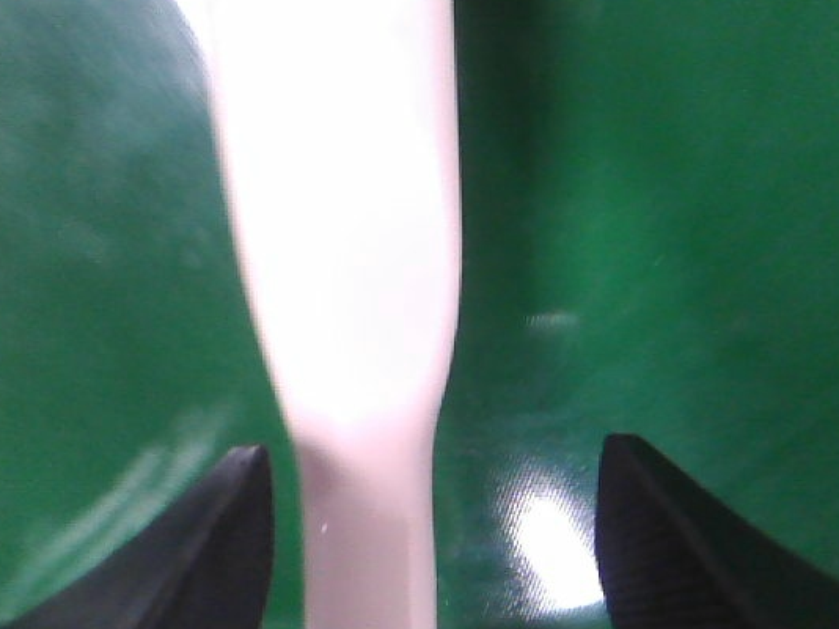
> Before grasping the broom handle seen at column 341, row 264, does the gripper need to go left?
yep
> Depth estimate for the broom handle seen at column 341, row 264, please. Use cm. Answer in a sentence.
The distance from the camera to the broom handle seen at column 341, row 264 is 12.9 centimetres.
